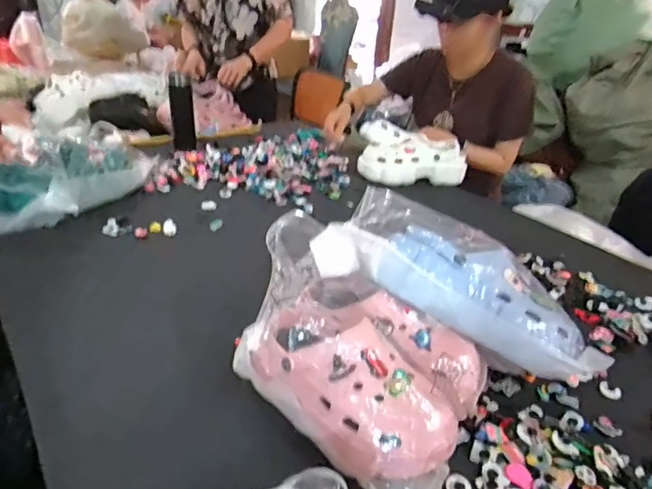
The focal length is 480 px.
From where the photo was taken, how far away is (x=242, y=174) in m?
1.164

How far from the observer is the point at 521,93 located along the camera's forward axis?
50.39 inches

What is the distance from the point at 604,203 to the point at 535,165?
1.374 ft

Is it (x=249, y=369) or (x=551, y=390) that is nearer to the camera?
(x=249, y=369)

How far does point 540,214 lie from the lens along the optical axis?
1.464 meters

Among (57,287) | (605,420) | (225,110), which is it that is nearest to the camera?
(605,420)

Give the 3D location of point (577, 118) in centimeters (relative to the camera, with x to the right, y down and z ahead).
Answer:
(130.4, -65.2, 249.6)

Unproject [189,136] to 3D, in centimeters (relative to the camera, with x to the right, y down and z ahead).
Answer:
(-38.6, -30.5, 134.2)

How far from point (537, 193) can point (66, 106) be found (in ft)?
7.452

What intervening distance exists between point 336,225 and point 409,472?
27.3 centimetres

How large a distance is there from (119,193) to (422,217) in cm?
70.4

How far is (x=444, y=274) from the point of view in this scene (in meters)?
0.558

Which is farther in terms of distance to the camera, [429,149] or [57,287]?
[429,149]

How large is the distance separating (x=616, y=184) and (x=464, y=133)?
144.4 cm

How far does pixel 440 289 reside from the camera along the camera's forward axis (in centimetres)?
55.6

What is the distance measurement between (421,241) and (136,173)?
746mm

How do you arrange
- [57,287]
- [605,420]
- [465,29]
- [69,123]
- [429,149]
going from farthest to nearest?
1. [69,123]
2. [465,29]
3. [429,149]
4. [57,287]
5. [605,420]

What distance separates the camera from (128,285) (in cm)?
85.9

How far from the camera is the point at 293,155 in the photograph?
50.87 inches

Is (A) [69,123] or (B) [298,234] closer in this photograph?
(B) [298,234]

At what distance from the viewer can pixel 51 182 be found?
2.901 ft

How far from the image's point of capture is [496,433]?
0.535m

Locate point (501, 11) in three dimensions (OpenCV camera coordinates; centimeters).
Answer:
(45.5, -60.5, 124.4)
